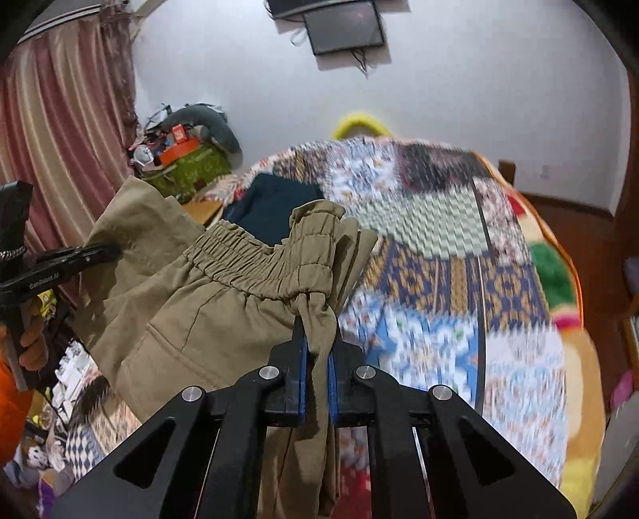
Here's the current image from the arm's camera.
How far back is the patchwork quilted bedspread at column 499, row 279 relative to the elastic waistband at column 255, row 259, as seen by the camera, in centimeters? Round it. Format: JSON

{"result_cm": 10}

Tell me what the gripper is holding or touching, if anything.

The gripper is holding a khaki garment between its jaws.

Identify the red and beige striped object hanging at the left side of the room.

It is a striped curtain.

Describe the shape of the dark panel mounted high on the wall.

The dark panel is roughly rectangular.

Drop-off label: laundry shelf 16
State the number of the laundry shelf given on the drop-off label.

The label gives laundry shelf 16.

